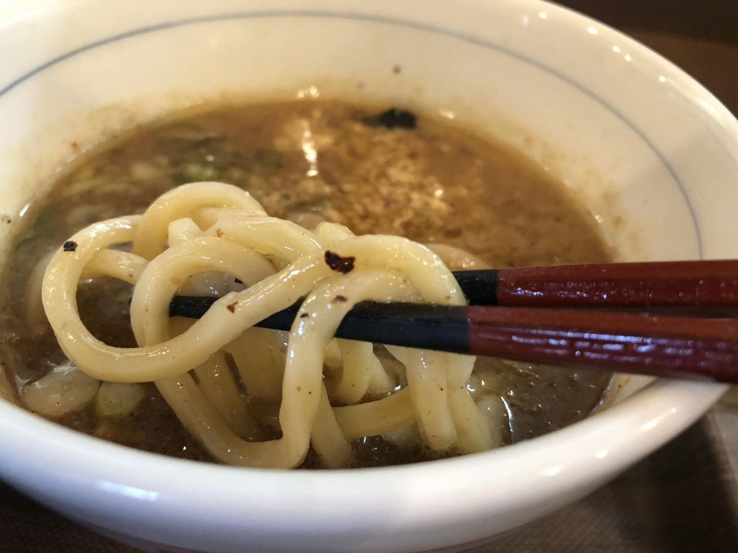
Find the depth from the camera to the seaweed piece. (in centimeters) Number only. 25.0
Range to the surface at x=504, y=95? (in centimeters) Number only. 23.9
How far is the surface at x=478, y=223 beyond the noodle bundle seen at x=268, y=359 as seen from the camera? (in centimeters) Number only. 5.1
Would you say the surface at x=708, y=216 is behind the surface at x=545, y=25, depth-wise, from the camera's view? nope
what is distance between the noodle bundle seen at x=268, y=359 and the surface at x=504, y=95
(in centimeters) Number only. 10.2
